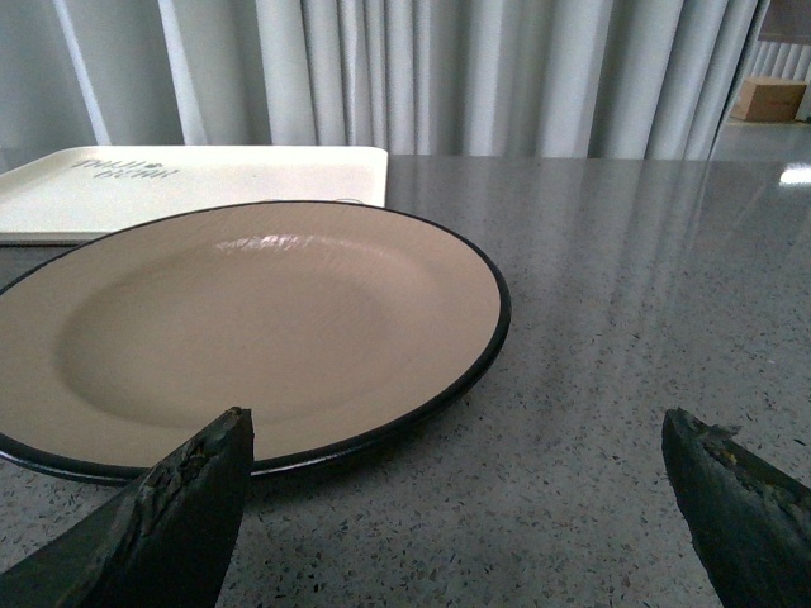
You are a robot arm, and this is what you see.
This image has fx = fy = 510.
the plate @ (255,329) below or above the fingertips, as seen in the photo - above
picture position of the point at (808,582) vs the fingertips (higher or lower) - lower
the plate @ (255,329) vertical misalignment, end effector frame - 0.07 m down
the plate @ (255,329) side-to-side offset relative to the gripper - 0.08 m to the left
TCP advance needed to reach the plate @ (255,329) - 0.14 m
